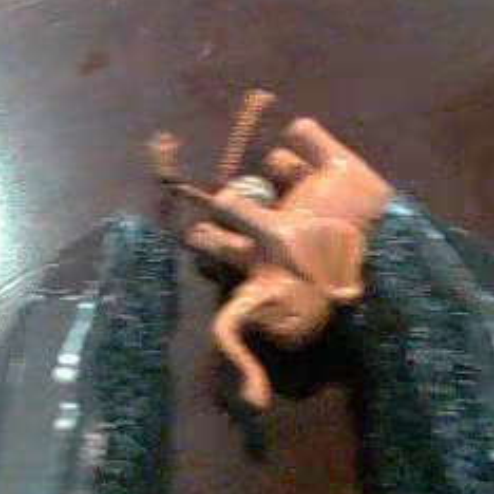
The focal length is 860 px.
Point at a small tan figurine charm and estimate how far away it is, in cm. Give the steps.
Location: (298, 241)
Opposite edges: (227, 264), (391, 191)
Apparent size = √((391 − 227)² + (264 − 191)²) = 180 px
True size ≈ 2.2 cm
Depth = focal length × true size / apparent size = 860 × 2.2 / 180 = 10.5 cm
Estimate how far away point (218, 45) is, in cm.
13.7
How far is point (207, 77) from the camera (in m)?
0.134
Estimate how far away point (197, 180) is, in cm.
12.3
